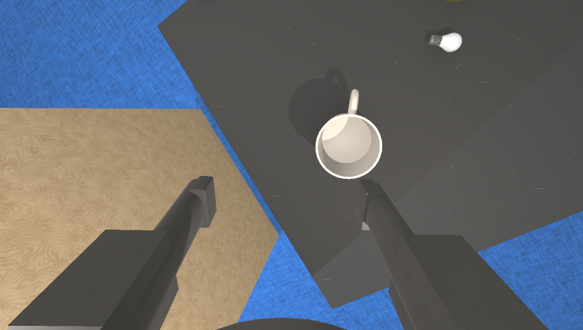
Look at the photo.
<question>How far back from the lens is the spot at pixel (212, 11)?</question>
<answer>Roughly 47.3 centimetres.</answer>
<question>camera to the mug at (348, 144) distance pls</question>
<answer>Roughly 47.4 centimetres.</answer>
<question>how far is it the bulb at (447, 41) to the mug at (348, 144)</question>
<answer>Roughly 21.1 centimetres.</answer>
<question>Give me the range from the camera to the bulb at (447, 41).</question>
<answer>Roughly 40.0 centimetres.</answer>
